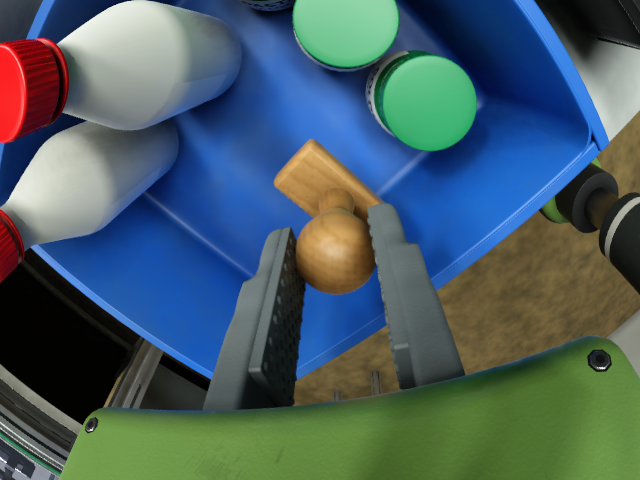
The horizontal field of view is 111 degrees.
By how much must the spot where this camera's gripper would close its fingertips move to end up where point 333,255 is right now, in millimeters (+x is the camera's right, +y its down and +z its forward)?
(-2, 12, -34)

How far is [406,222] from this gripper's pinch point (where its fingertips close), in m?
0.101

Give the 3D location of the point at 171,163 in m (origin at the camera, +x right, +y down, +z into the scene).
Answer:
(-0.128, -0.066, 0.259)

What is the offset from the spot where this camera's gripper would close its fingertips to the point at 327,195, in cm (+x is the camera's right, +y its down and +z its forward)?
(-0.3, -1.4, 1.1)

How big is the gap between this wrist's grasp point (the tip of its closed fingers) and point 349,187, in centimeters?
2.4

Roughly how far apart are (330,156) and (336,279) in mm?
70

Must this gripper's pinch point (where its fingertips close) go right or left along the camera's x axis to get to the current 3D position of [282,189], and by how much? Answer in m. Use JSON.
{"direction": "left", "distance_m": 0.025}

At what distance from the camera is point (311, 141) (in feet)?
0.504

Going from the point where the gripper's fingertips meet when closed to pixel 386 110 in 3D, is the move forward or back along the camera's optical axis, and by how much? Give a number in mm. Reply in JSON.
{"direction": "forward", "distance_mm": 32}

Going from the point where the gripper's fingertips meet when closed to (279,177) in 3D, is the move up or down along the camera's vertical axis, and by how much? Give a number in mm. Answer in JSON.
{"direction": "up", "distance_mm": 24}

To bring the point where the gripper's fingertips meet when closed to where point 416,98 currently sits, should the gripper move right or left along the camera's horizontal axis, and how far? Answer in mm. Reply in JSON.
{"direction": "right", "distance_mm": 49}

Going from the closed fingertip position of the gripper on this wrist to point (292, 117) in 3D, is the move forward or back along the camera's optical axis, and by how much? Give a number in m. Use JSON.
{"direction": "forward", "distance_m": 0.105}

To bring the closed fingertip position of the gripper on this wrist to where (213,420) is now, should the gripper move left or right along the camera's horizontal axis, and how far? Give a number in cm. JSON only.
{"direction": "left", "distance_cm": 2.5}

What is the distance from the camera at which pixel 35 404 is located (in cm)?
68.0

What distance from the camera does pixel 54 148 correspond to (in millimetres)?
142

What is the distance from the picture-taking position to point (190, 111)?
24.9 cm

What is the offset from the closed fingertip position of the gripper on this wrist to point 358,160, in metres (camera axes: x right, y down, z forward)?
(0.025, -0.059, 0.122)

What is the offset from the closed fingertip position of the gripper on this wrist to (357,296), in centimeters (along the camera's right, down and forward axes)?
(1.9, 4.6, 7.8)
